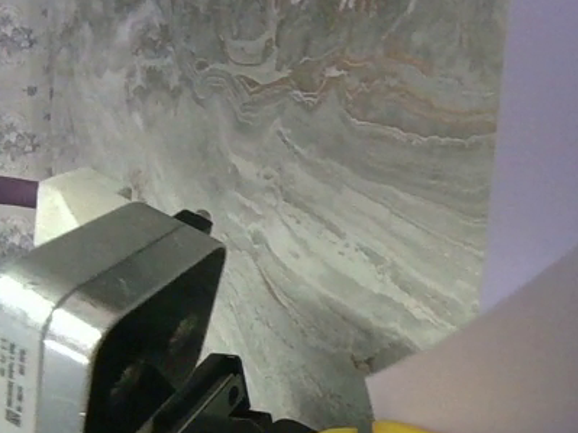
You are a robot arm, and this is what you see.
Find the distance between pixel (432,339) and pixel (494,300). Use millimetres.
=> Approximately 25 millimetres
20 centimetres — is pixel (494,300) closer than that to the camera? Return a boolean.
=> True
